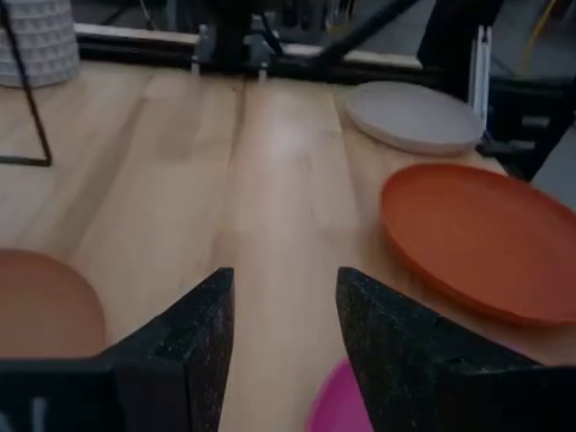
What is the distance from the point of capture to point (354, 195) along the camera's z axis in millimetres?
418

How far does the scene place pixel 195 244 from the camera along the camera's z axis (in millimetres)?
330

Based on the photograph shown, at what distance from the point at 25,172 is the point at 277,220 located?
0.850 ft

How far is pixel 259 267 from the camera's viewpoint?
1.056 feet

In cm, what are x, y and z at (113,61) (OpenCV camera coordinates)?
(-28.5, -25.2, 61.2)

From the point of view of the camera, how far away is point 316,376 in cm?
25.7

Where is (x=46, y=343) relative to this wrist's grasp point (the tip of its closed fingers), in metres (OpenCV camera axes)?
(-0.160, 0.064, 0.131)

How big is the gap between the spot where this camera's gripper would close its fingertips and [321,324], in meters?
0.190

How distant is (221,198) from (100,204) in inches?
4.50

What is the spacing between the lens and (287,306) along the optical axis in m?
0.296

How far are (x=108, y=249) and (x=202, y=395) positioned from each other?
27.8 cm

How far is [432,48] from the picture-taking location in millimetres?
685

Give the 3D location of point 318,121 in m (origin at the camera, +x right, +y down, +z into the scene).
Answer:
(0.040, -0.129, 0.538)

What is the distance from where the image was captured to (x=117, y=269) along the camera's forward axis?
0.973ft

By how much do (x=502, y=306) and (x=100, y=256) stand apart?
32.3cm

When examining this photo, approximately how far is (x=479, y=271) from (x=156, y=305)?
0.268 m

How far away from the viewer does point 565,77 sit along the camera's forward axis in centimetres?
70.7

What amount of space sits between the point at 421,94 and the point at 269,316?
484 mm

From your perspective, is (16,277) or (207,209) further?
(207,209)

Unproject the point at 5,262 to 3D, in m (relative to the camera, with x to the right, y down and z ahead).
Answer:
(-0.213, 0.035, 0.274)

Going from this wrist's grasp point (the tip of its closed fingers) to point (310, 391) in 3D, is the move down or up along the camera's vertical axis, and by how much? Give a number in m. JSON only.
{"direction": "down", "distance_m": 0.092}

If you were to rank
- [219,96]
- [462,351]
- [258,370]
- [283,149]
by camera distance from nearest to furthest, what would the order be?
[462,351]
[258,370]
[283,149]
[219,96]

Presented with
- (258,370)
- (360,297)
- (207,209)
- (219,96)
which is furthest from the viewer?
(219,96)

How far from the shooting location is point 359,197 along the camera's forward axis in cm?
41.7

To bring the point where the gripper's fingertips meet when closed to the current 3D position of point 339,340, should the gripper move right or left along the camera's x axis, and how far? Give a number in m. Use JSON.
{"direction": "right", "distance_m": 0.035}

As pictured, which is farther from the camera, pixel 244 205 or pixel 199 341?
pixel 244 205

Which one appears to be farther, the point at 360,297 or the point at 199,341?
the point at 360,297
